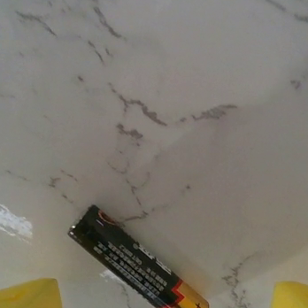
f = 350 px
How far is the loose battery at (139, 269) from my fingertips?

1.3 centimetres

